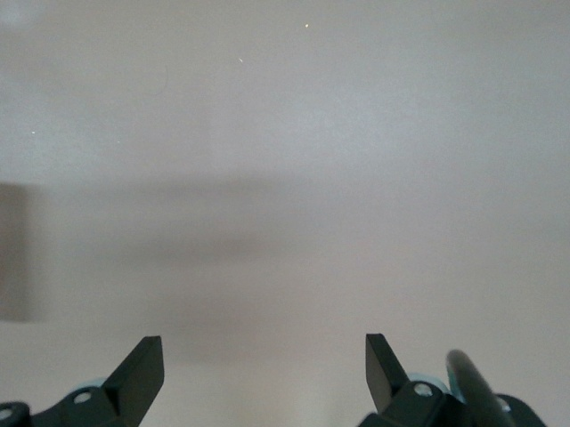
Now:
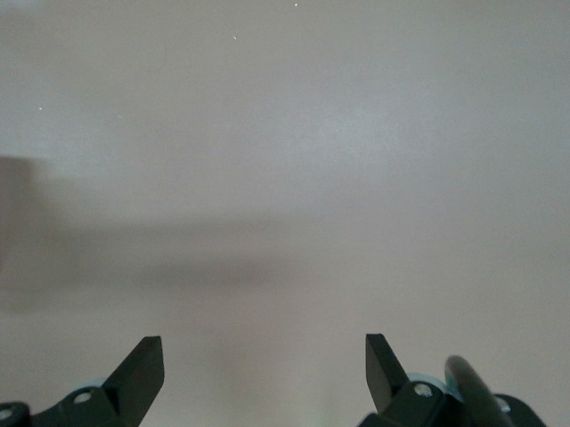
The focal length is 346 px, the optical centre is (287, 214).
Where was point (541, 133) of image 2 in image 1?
[557, 164]
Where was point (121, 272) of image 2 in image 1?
[123, 301]
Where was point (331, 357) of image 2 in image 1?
[337, 384]
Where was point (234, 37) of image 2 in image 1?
[240, 59]
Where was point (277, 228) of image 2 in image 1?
[284, 258]
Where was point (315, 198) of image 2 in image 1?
[324, 228]
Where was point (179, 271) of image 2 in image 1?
[183, 301]
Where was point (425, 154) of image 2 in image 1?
[437, 184]
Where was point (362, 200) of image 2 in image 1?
[372, 230]
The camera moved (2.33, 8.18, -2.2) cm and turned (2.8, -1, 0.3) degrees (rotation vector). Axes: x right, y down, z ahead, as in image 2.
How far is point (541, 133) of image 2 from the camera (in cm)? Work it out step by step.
Match in image 1: (557, 164)
Lens distortion: small
Corrected for the turn = (557, 164) rotated by (-2.8, 1, -0.3) degrees = (565, 179)
Shift in y = 179 - 133 = 46 px
Pixels from centre = 179 - 214 = -35 px
Depth = (focal length × move down - pixels from centre × move ahead) / shift = (346 × 8.18 - (-35) × (-2.2)) / 46 = (2830.28 - 77) / 46 = 2753.28 / 46 = 59.9 cm
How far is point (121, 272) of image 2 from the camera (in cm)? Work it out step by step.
Match in image 1: (123, 301)
Lens distortion: small
Corrected for the turn = (123, 301) rotated by (-2.8, 1, -0.3) degrees = (129, 319)
Shift in y = 319 - 272 = 47 px
Pixels from centre = 319 - 214 = 105 px
Depth = (focal length × move down - pixels from centre × move ahead) / shift = (346 × 8.18 - 105 × (-2.2)) / 47 = (2830.28 - (-231)) / 47 = 3061.28 / 47 = 65.1 cm
